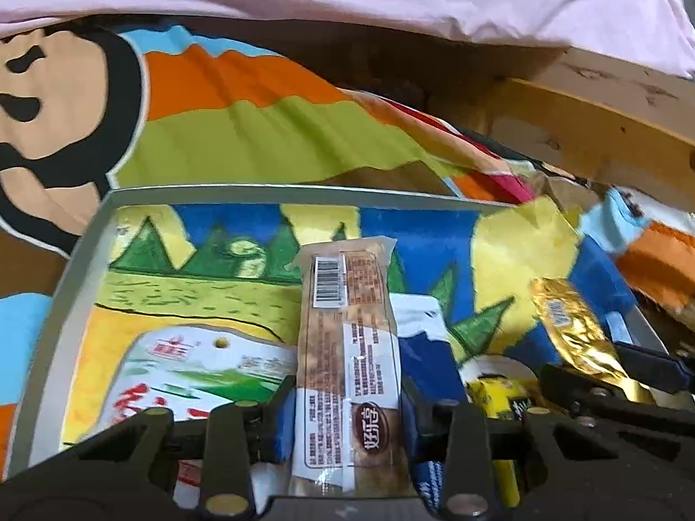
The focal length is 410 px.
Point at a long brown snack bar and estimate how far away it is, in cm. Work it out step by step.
Location: (348, 345)
Opposite edges: (297, 373), (400, 366)
Apparent size = sqrt((400 - 297)^2 + (373 - 366)^2) = 103 px
True size: about 3.6 cm
Distance from the camera = focal length * true size / apparent size = 410 * 3.6 / 103 = 14.3 cm
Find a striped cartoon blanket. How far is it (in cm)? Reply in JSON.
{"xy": [234, 124], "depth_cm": 29.7}
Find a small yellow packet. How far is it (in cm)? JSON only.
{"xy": [500, 395], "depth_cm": 20.0}
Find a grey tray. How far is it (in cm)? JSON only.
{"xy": [68, 279], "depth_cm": 18.7}
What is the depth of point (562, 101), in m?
0.423
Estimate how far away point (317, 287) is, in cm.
16.6
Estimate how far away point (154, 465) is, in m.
0.070
